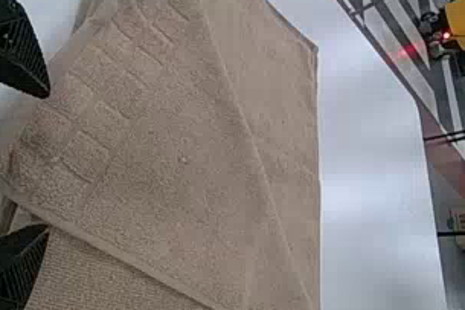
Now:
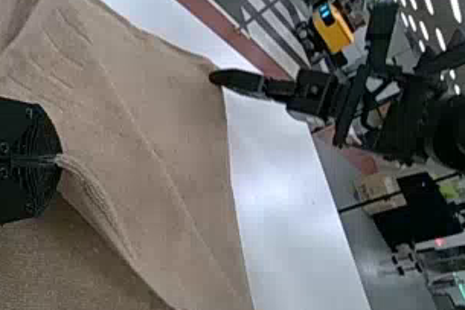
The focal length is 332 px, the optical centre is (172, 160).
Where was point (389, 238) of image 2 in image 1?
out of view
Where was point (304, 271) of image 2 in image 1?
[386, 281]
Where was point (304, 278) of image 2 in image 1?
[384, 288]
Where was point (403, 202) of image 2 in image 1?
out of view
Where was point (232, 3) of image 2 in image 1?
out of view
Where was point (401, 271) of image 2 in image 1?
out of view
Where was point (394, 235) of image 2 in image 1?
out of view
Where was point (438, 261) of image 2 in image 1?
out of view
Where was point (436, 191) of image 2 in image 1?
out of view
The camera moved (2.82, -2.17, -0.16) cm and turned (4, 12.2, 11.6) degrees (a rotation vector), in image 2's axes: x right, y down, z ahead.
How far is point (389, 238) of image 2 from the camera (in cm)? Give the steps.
Match in image 1: out of view, so can't triangulate
Depth ≈ 414.0 cm
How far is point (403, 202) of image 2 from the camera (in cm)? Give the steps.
Match in image 1: out of view, so can't triangulate
Depth ≈ 393.4 cm
